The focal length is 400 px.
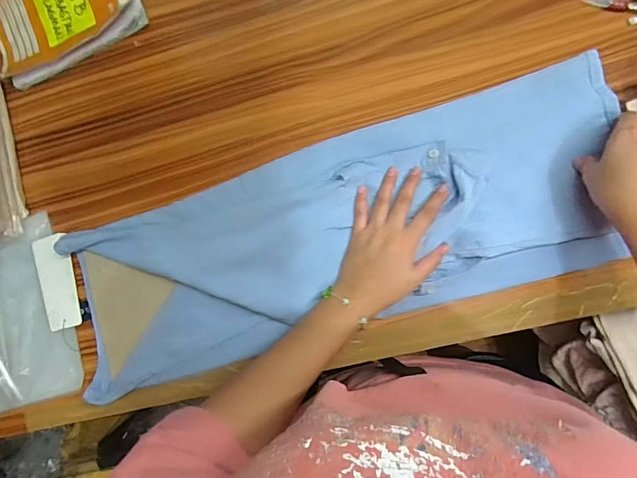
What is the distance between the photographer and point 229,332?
0.46 metres

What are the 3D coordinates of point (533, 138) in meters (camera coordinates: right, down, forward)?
(0.236, -0.110, 0.459)

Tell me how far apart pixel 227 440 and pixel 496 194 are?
36.1 centimetres

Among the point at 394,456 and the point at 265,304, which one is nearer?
the point at 394,456

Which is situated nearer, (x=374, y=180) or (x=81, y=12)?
(x=374, y=180)

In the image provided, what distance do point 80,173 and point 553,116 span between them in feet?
1.91

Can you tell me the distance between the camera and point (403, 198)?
44.9cm

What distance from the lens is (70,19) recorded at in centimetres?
52.2

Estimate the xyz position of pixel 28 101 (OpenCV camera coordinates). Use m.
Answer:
(-0.397, -0.189, 0.527)

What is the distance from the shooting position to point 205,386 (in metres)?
0.47

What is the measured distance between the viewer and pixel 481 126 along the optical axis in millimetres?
456

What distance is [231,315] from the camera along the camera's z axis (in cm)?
46.3

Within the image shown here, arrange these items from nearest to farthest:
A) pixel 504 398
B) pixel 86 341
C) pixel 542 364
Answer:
pixel 504 398 → pixel 86 341 → pixel 542 364

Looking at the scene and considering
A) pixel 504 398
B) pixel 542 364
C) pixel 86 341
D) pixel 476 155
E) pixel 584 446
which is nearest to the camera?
pixel 584 446

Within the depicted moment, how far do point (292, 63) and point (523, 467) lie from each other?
0.50 m

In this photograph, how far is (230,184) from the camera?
480mm

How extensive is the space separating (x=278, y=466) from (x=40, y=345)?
458 millimetres

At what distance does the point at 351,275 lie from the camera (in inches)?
16.92

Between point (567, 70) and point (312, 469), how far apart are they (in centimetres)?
48.1

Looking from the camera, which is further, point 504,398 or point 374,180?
point 374,180

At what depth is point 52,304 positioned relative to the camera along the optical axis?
1.630 feet

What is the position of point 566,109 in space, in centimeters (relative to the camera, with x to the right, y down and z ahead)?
(27.1, -14.2, 45.9)

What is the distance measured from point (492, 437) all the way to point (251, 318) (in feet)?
0.96
